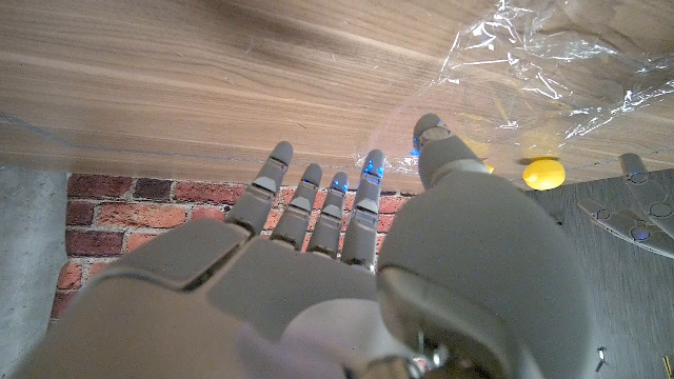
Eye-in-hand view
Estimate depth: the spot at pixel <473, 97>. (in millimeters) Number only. 265
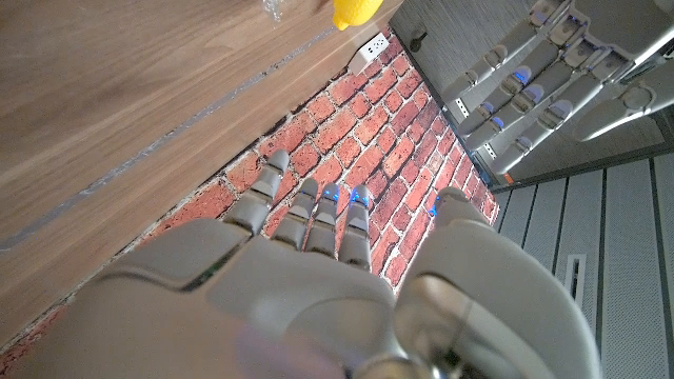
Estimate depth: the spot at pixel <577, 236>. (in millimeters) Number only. 1469
